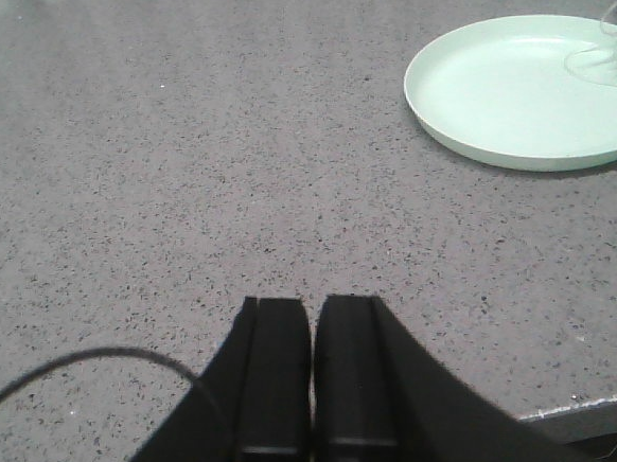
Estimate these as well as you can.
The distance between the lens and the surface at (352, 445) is eight centimetres.
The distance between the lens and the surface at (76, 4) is seventy centimetres.
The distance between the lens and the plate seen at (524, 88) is thirty-nine centimetres.
